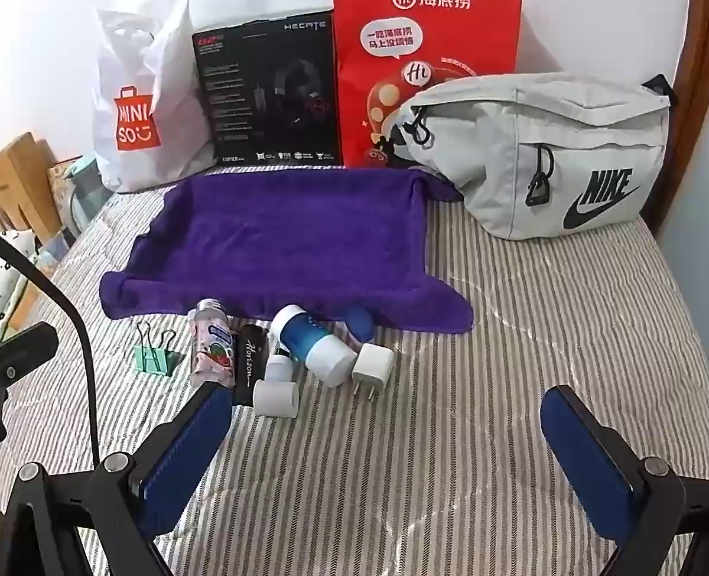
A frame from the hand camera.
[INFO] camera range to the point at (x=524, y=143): 31.2 centimetres
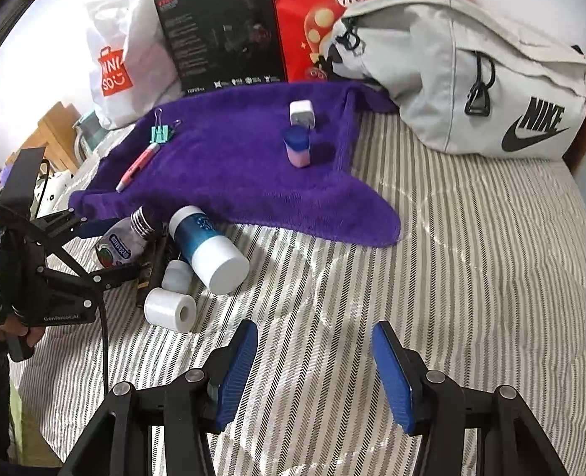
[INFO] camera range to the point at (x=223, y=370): 7.2 centimetres
